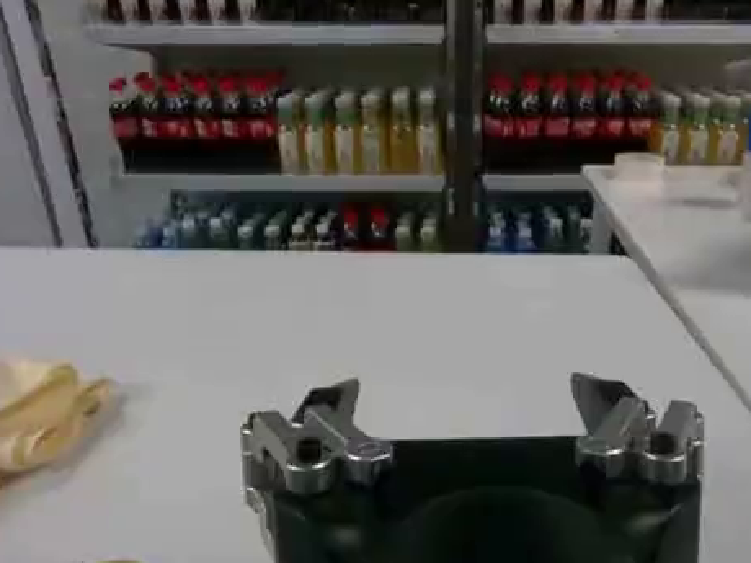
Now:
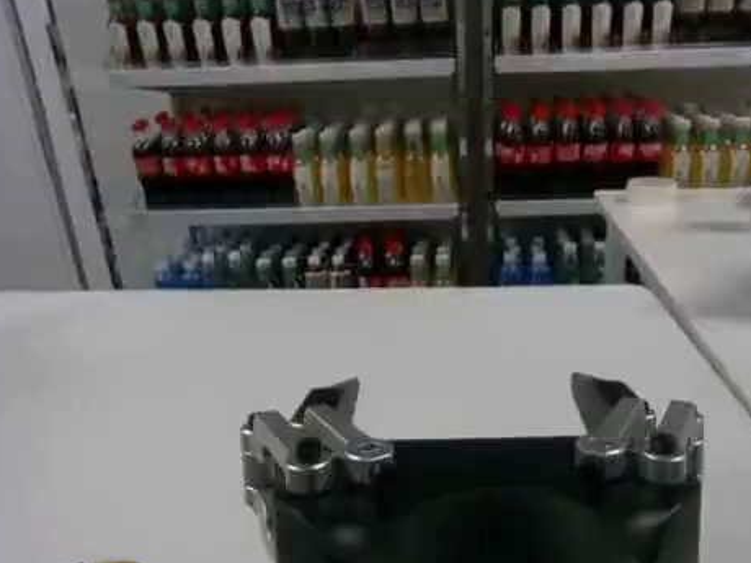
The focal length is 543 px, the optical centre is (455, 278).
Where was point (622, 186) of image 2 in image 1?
[610, 162]
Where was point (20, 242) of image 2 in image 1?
out of view
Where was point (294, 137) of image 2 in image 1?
[279, 103]
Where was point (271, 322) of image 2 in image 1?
[250, 282]
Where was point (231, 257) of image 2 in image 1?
[212, 224]
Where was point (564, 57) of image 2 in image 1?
[555, 29]
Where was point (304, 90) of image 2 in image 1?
[290, 55]
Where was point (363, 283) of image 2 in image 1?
[347, 253]
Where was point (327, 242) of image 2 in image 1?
[311, 211]
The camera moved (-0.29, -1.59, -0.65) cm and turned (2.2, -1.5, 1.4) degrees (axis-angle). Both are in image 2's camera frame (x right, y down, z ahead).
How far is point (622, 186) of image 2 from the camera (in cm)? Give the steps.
In image 1: (610, 162)
Lens distortion: small
Corrected for the turn = (610, 162) rotated by (-2.2, 1.5, -1.4) degrees = (622, 179)
Disparity in y = 179 − 186 = -7 px, too small to triangulate
Depth by eye ≈ 143.1 cm
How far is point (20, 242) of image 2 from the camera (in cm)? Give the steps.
In image 1: out of view, so can't triangulate
Depth by eye ≈ 214.7 cm
